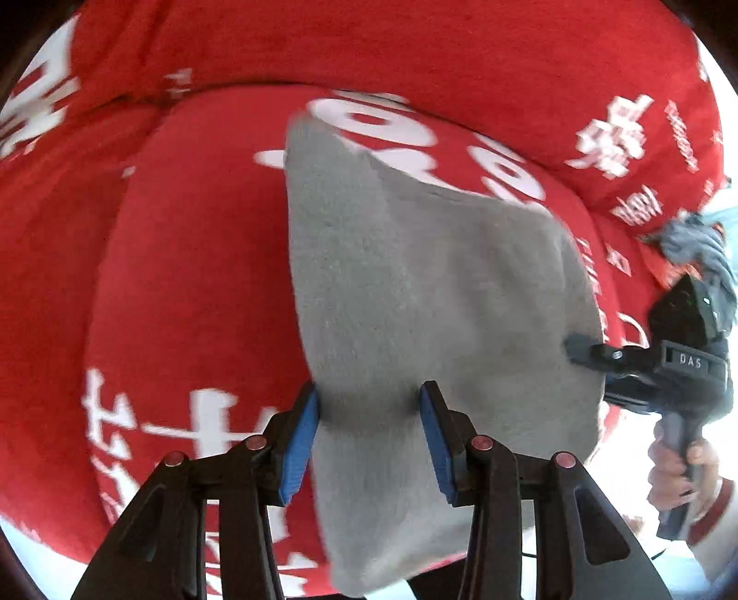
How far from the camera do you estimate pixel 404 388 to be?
0.451 ft

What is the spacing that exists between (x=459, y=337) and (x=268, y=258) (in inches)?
4.97

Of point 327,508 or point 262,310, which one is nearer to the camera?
point 327,508

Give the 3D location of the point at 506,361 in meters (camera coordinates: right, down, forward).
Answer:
(0.082, 0.028, 0.157)

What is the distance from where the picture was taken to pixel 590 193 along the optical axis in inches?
15.87

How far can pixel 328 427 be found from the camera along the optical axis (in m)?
0.131

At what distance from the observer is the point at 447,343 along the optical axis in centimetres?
14.9

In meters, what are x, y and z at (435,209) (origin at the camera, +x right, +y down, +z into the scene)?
(0.041, -0.068, 0.171)

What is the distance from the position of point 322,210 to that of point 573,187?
0.515 meters

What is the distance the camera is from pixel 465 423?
9.4 centimetres

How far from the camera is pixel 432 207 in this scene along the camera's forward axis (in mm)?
171

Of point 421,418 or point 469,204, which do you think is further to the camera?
point 469,204

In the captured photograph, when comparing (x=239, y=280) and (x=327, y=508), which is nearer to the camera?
(x=327, y=508)

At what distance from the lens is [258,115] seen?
0.204 metres

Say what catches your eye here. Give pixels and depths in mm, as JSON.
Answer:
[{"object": "small grey fleecy cloth", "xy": [429, 286], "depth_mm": 154}]

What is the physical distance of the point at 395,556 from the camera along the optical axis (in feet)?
0.422

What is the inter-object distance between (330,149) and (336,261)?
3.05 inches

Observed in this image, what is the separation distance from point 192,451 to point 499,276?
21.7 centimetres
